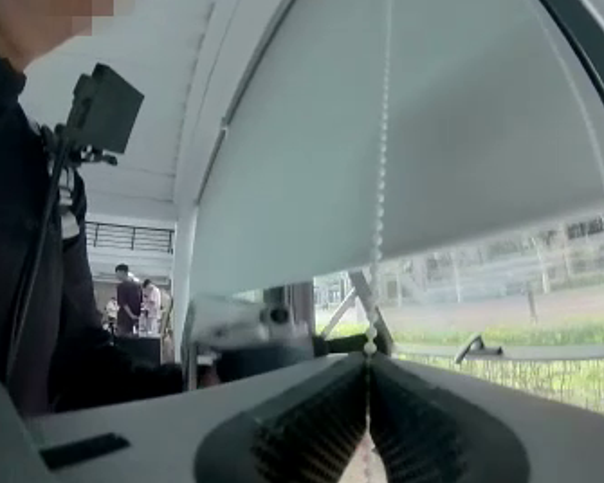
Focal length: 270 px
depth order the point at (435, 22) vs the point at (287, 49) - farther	The point at (287, 49).
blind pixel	(406, 130)
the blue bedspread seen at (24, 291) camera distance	Not in view.
